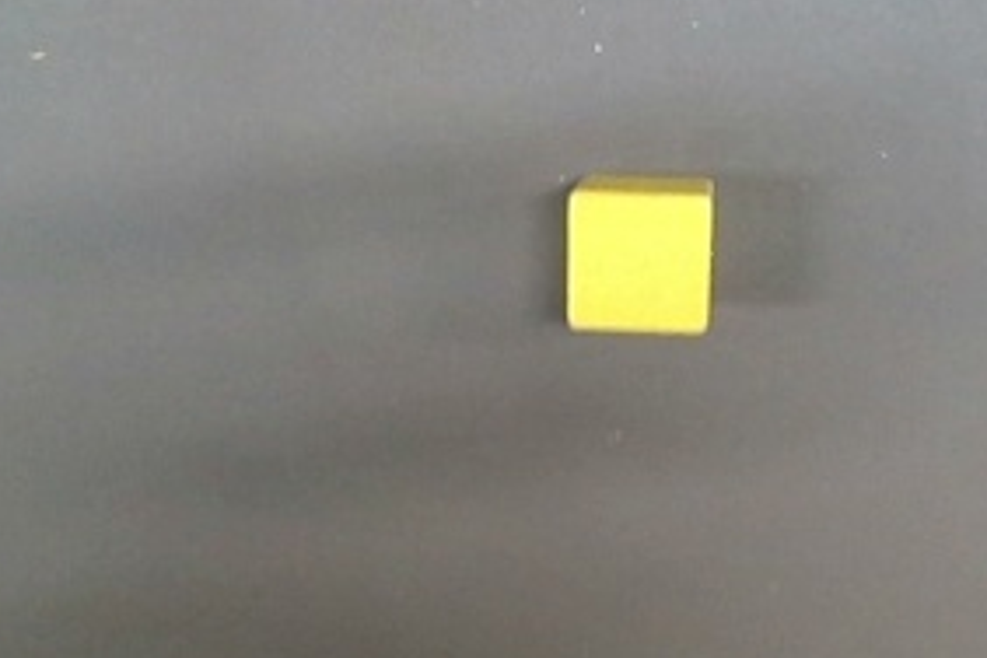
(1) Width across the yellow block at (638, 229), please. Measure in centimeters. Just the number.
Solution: 4.9
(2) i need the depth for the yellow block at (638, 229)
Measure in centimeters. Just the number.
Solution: 47.7
